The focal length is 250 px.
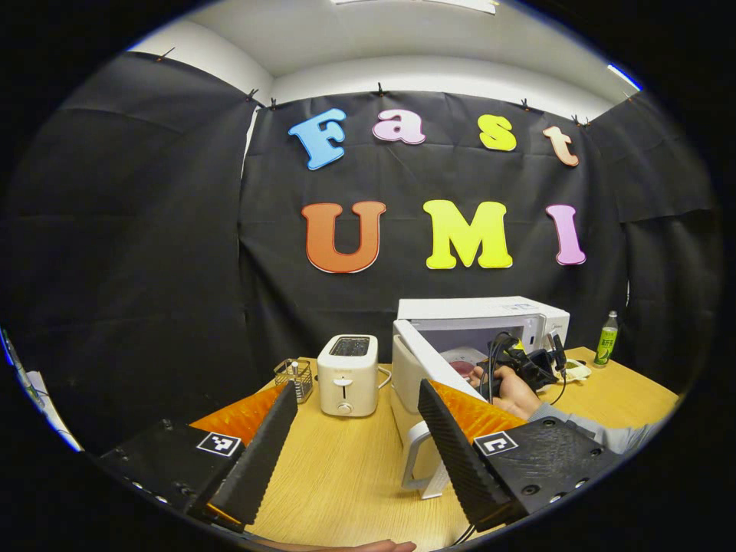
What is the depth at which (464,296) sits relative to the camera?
805 millimetres

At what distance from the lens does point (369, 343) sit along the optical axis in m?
0.550

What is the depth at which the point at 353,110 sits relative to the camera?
0.851 metres

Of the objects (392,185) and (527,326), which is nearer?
(527,326)

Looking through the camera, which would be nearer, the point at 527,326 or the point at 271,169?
the point at 527,326

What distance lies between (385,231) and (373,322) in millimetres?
356

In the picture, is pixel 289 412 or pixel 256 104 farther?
pixel 256 104

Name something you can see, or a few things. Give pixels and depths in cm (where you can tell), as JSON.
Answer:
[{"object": "toaster", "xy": [348, 364], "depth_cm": 42.7}, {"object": "worktop", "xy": [352, 468]}, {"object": "green bottle", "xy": [605, 339]}, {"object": "microwave", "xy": [482, 330]}]

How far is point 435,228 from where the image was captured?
820 mm

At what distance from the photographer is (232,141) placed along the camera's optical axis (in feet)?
2.353

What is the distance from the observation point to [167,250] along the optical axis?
1.778 feet

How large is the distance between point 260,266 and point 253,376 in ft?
1.590

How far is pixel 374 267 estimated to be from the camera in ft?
2.728

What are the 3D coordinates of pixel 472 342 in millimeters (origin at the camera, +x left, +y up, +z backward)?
(-236, -168, -497)

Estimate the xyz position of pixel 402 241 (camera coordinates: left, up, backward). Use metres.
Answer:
(-0.120, 0.136, -0.830)

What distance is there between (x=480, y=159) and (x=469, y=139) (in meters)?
0.124

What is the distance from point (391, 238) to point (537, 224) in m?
0.581

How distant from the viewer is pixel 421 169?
0.834 metres
